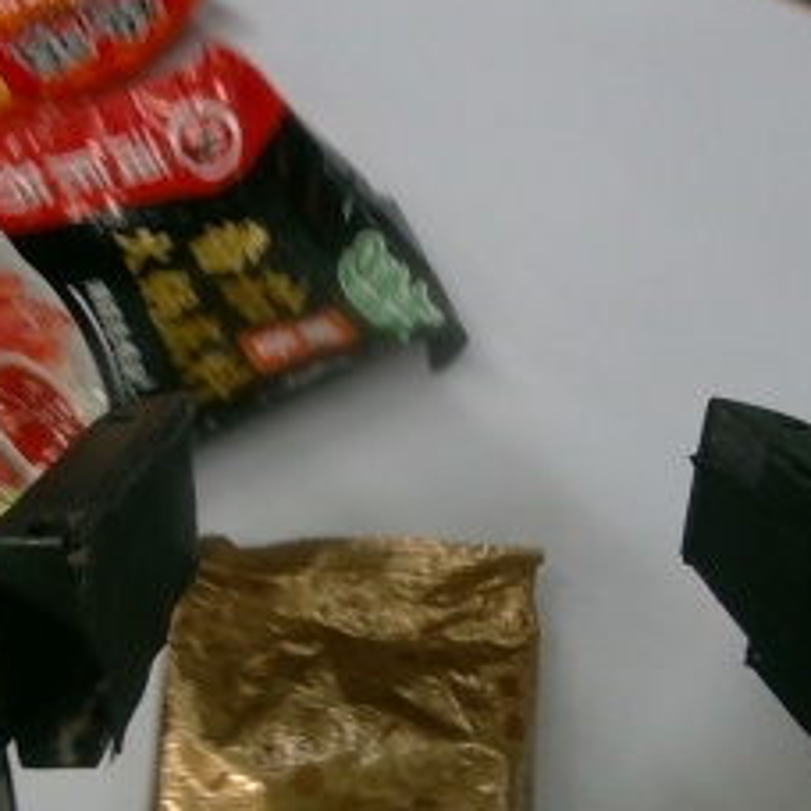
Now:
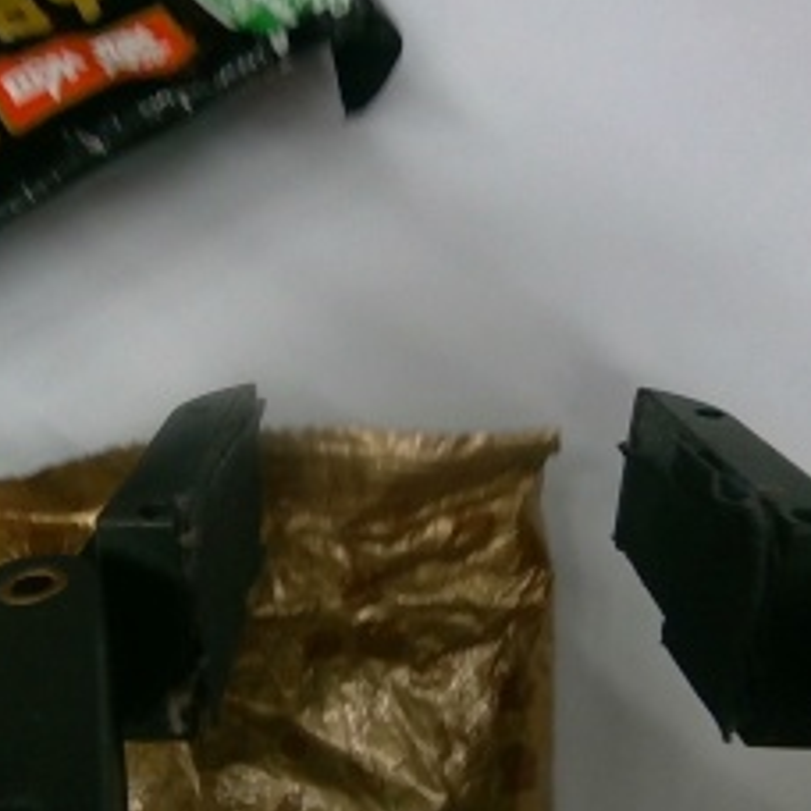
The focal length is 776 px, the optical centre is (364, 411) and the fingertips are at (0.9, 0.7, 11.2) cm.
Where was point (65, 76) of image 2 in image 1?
[287, 343]
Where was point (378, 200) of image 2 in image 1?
[451, 421]
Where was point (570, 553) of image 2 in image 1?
[552, 633]
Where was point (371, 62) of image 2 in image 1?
[448, 347]
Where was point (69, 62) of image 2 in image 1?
[288, 336]
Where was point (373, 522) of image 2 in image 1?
[438, 594]
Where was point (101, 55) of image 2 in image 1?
[305, 333]
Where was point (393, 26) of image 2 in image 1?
[464, 332]
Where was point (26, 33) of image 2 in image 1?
[264, 318]
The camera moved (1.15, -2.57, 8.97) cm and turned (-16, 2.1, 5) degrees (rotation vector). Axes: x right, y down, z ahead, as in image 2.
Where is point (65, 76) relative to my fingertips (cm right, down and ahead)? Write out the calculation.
Match in image 1: (287, 343)
Lens distortion: small
Without the rotation = (287, 343) rotated by (16, -2.1, -5) degrees = (236, 121)
Parallax in x = 236 - 65 = 171 px
Pixels from centre = 236 - 364 = -128 px
Depth = (focal length * move right - pixels from centre * move ahead) / parallax = (776 * 1.15 - (-128) * 8.97) / 171 = (892.4 - (-1148.16)) / 171 = 2040.56 / 171 = 11.9 cm
Right of the camera = (x - centre x) * depth / focal length = (65 - 364) * 11.9 / 776 = -4.6 cm
Down from the camera = (y - centre y) * depth / focal length = (76 - 411) * 11.9 / 776 = -5.1 cm
From the fingertips = (right, down, depth) - fingertips = (-4.6, -5.1, 11.9) - (0.9, 0.7, 11.2) = (-5.5, -5.8, 0.7) cm
Between the fingers? no
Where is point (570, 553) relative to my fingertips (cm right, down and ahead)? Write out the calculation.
Match in image 1: (552, 633)
Lens distortion: small
Without the rotation = (552, 633) rotated by (16, -2.1, -5) degrees = (524, 395)
Parallax in y = 395 - 553 = -158 px
Pixels from centre = 395 - 411 = -16 px
Depth = (focal length * move down - pixels from centre * move ahead) / parallax = (776 * (-2.57) - (-16) * 8.97) / (-158) = (-1994.32 - (-143.52)) / (-158) = -1850.8 / (-158) = 11.7 cm
Right of the camera = (x - centre x) * depth / focal length = (570 - 364) * 11.7 / 776 = 3.1 cm
Down from the camera = (y - centre y) * depth / focal length = (553 - 411) * 11.7 / 776 = 2.1 cm
From the fingertips = (right, down, depth) - fingertips = (3.1, 2.1, 11.7) - (0.9, 0.7, 11.2) = (2.2, 1.4, 0.5) cm
Between the fingers? maybe
